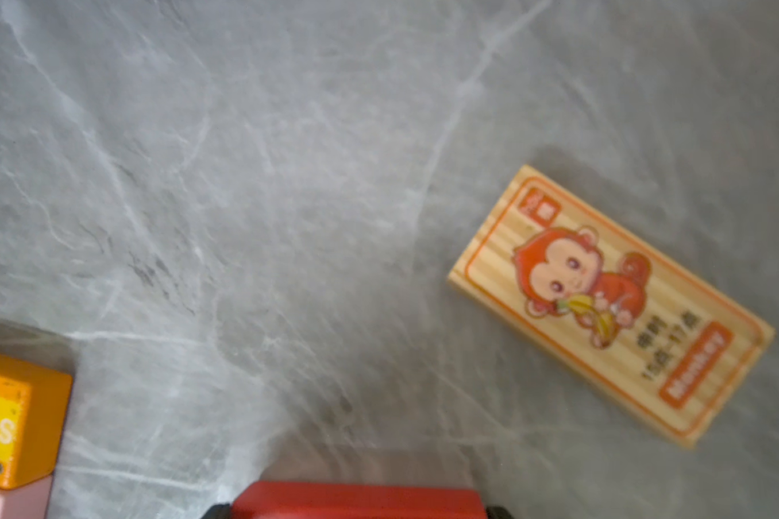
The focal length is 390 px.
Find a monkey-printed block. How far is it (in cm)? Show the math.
Location: (647, 332)
Endpoints: (570, 366), (650, 247)
Apparent size = sqrt((650 - 570)^2 + (366 - 247)^2) = 143 px
True size ≈ 2.9 cm
Distance from the camera = focal length * true size / apparent size = 390 * 2.9 / 143 = 7.9 cm
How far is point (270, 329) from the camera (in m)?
0.11
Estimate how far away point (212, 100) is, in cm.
11.6
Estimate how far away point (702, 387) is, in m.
0.08
